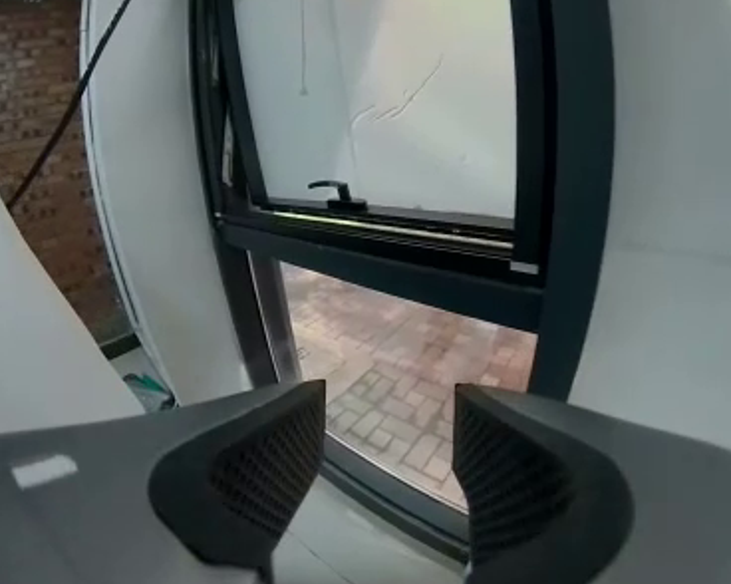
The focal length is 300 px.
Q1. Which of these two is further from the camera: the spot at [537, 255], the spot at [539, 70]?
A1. the spot at [537, 255]

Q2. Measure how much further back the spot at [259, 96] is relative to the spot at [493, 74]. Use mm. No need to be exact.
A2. 334 mm

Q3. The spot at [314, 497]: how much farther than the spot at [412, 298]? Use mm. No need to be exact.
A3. 507 mm

